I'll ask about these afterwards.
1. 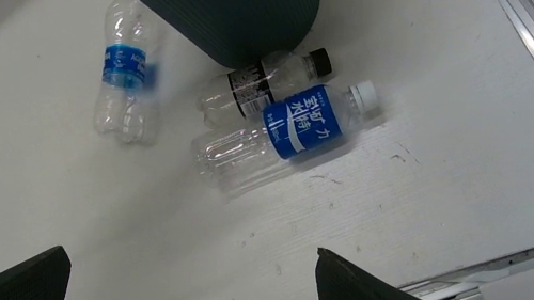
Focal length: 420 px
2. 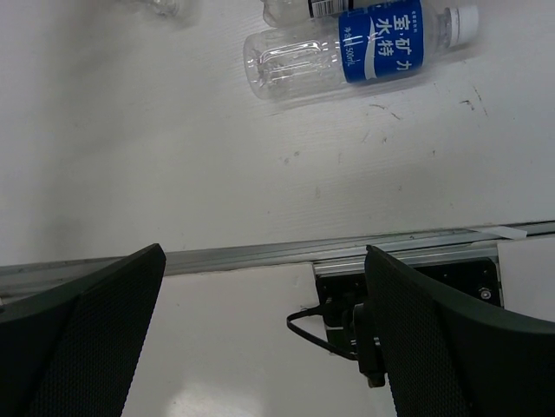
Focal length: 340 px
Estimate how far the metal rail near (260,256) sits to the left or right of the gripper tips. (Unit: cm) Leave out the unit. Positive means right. -1.7
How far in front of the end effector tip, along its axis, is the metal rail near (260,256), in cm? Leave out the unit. 15.8
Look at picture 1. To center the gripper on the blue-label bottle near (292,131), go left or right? right
